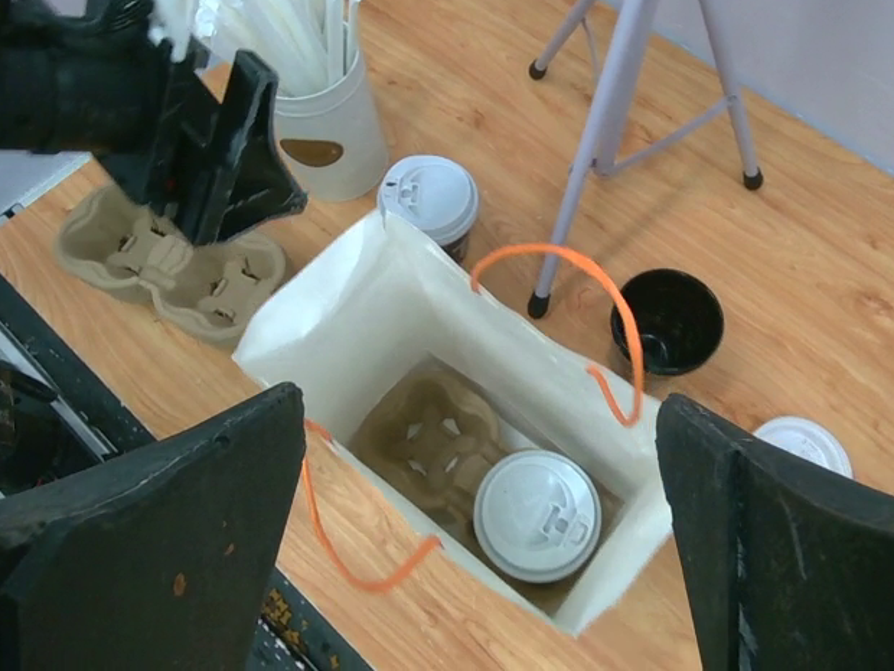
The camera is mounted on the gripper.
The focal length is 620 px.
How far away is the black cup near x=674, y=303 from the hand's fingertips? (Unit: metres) 0.410 metres
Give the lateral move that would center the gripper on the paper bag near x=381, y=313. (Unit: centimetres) left: 7.3 centimetres
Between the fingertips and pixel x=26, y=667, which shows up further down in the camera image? pixel x=26, y=667
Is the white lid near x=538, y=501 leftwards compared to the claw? no
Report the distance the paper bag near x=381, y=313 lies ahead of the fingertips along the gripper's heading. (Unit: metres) 0.175 metres
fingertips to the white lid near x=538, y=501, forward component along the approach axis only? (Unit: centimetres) 9.9 centimetres
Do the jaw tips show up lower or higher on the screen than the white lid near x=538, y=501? higher
